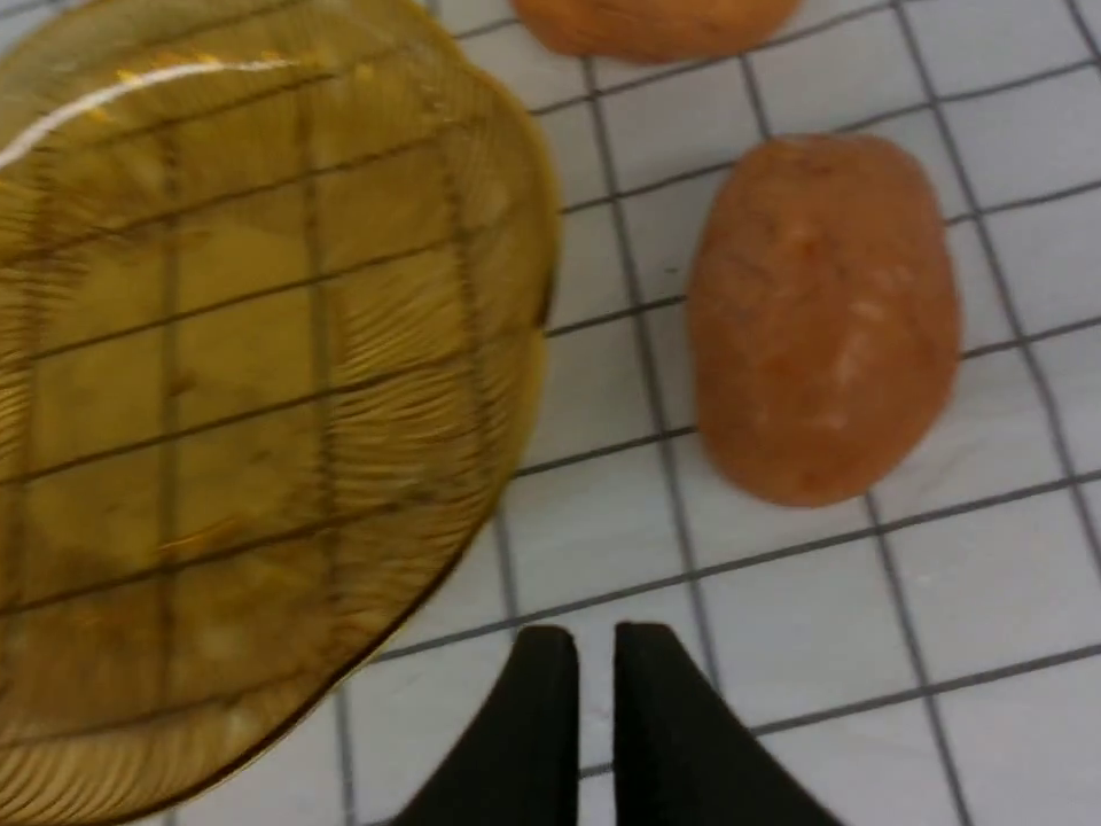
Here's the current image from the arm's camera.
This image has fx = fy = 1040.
**Question:** Which way should the camera pan to bring the amber plate at x=176, y=267 to the centre of the view, right or left?
**Answer:** Left.

**Question:** To hide the part of the amber plate at x=176, y=267, which half of the photo should you cover, the right or left?
**Answer:** Left.

